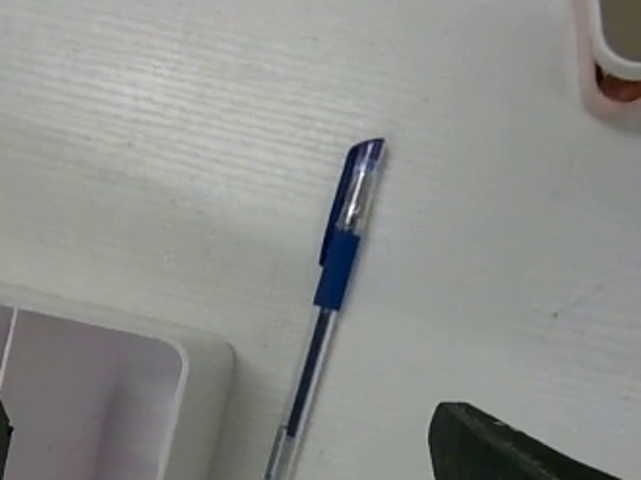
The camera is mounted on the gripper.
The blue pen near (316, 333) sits 0.286 m from the camera.
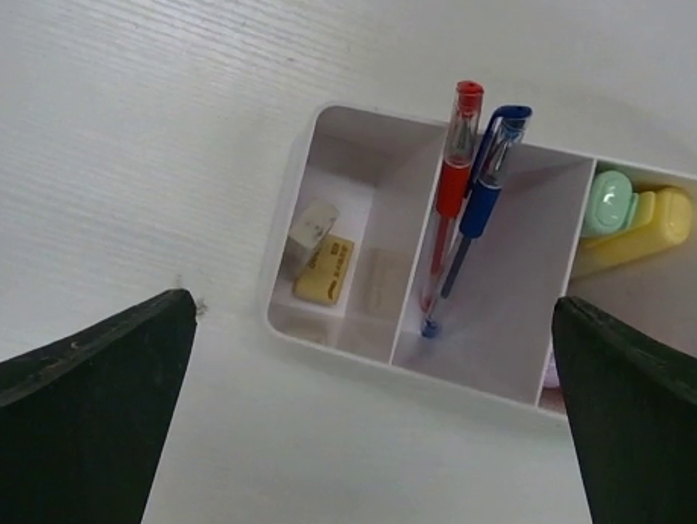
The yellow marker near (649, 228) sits 0.212 m from the camera.
